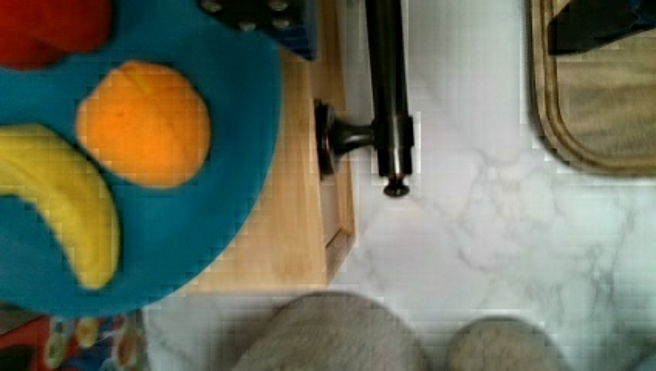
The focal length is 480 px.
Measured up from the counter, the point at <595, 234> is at 0 mm.
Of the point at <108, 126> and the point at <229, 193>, the point at <229, 193> is lower.
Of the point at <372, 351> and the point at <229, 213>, the point at <229, 213> is higher.
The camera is 381 mm above the counter.
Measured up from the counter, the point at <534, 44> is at 15 mm.
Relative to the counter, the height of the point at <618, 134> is 16 mm.
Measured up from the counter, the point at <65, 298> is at 151 mm.
